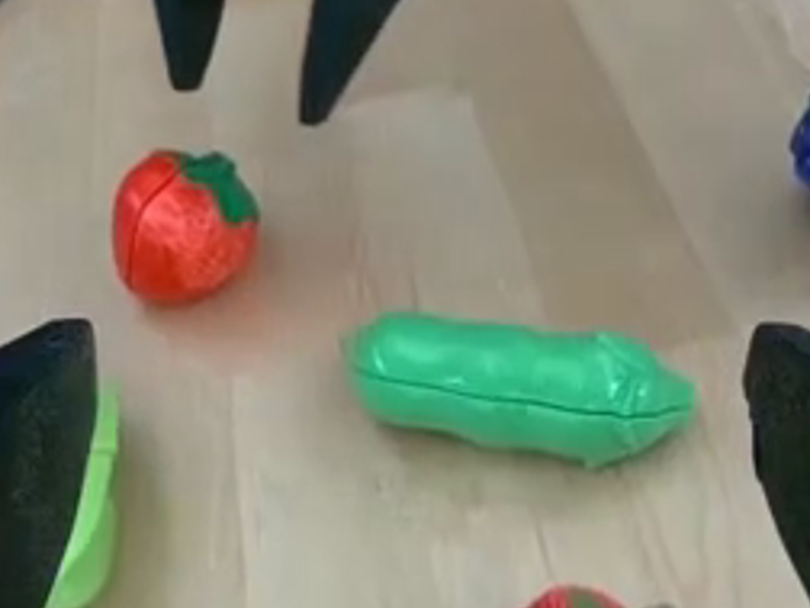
To fit around the large strawberry near (181,201), the fingers should spread four centimetres.
The camera's distance to the green pod near (567,394) comes out to twenty-five centimetres.
At full length, the green pod near (567,394) measures close to eight centimetres.
A gripper closing on the green pod near (567,394) needs an opening of about three centimetres.
